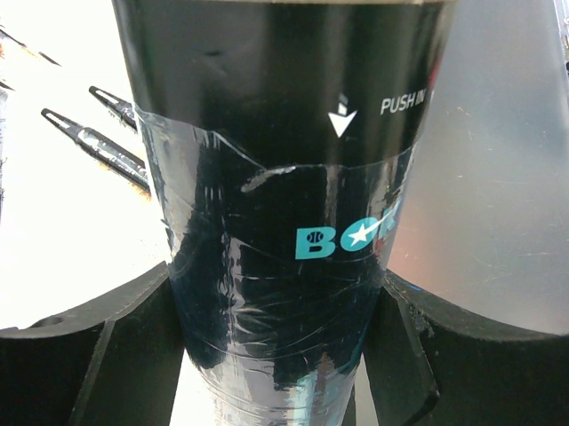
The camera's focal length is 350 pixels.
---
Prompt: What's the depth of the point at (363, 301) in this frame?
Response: 95mm.

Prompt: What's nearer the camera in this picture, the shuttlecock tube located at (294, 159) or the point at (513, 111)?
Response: The shuttlecock tube located at (294, 159).

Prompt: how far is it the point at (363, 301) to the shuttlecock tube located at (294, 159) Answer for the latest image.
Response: 52mm.

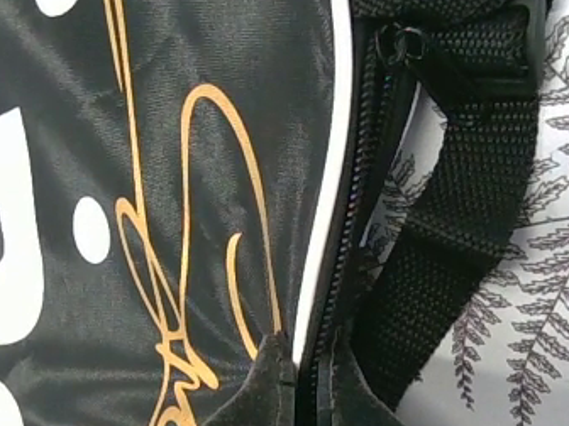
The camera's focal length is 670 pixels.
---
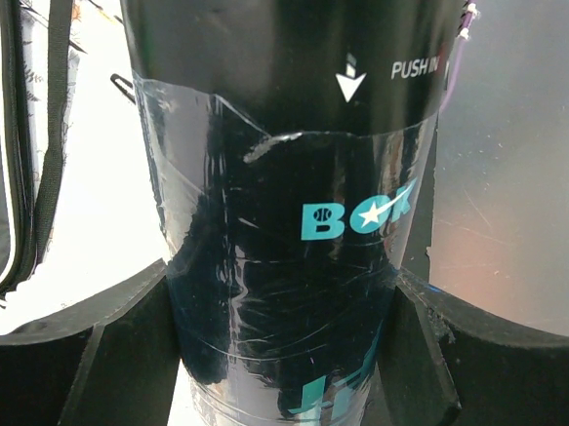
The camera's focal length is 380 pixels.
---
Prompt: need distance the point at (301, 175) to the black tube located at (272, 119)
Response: 11mm.

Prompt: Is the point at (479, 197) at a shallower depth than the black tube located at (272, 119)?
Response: No.

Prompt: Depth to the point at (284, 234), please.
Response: 72mm.

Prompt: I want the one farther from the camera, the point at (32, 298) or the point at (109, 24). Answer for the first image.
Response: The point at (109, 24).

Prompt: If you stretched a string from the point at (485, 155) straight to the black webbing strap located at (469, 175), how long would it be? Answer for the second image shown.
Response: 5mm.

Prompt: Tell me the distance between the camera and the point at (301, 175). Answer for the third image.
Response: 65mm.

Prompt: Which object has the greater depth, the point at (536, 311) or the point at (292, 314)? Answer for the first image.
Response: The point at (536, 311).

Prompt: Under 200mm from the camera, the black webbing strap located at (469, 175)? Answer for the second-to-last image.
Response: Yes.

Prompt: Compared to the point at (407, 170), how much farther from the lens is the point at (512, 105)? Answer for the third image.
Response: 355mm.

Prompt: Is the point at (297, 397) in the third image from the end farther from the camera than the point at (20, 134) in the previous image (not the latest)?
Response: No.

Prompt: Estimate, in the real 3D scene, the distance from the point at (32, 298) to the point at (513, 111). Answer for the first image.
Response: 654mm.

